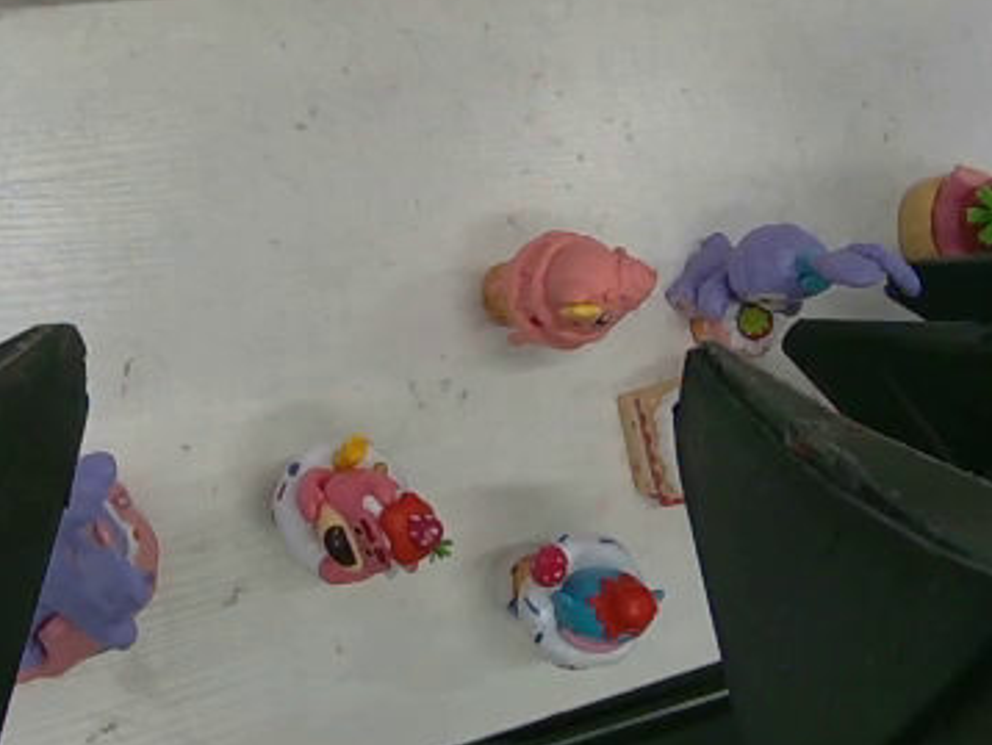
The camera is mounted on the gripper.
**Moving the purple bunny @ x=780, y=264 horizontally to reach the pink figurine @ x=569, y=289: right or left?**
left

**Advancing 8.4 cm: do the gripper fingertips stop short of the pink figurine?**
yes

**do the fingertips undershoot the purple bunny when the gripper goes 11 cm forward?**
yes

